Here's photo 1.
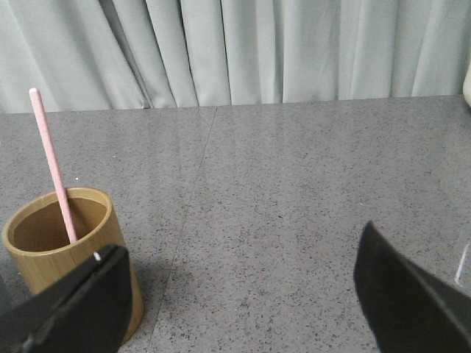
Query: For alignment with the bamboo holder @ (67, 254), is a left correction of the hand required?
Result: Yep
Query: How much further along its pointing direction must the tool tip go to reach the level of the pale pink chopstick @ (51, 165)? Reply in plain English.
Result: In the pointing direction, the distance still to close between the jaws and the pale pink chopstick @ (51, 165) is 188 mm.
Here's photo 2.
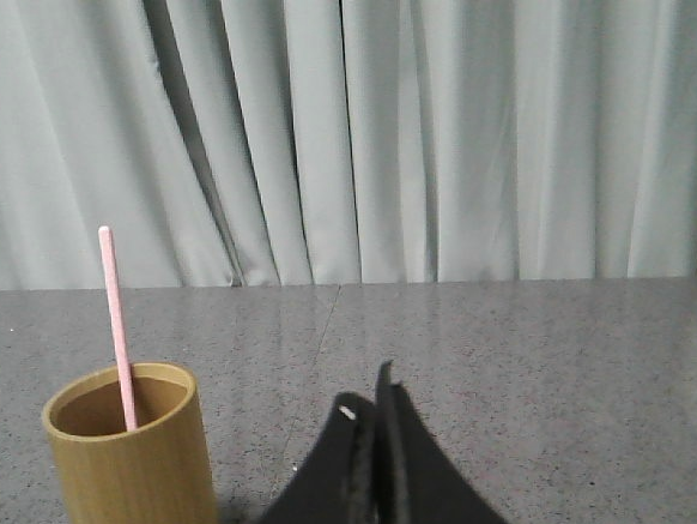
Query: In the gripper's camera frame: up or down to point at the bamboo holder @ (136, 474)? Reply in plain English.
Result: For the fingers to point right at the bamboo holder @ (136, 474), the wrist-cam view says move down.
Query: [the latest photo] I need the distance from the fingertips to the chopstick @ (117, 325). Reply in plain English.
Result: Measured at the fingertips, my distance to the chopstick @ (117, 325) is 291 mm.
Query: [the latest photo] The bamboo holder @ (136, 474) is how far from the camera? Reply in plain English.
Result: The camera sees the bamboo holder @ (136, 474) at a depth of 308 mm.
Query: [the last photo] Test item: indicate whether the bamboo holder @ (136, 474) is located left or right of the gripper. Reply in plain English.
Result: Aligning the TCP with the bamboo holder @ (136, 474) requires a shift to the left.
